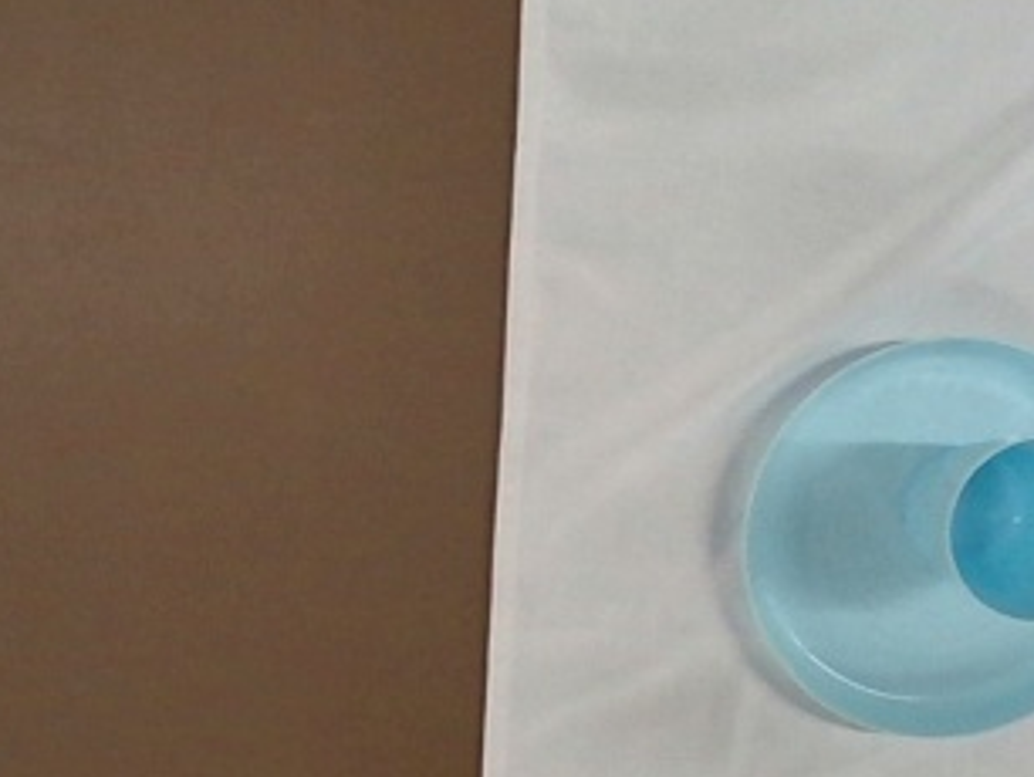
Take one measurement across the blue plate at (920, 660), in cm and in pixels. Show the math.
Real span ≈ 18.3 cm
Edges: (946, 342), (946, 734)
Span in the image = 734 − 342 = 392 px
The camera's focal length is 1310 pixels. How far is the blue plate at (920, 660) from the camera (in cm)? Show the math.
Distance = focal length × real span / span in the image = 1310 × 18.3 / 392 = 61.2 cm
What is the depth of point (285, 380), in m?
0.600
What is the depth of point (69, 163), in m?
0.587
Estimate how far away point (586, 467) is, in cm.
60.4
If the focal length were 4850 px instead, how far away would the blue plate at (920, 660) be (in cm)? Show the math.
Distance = focal length × real span / span in the image = 4850 × 18.3 / 392 = 226.4 cm
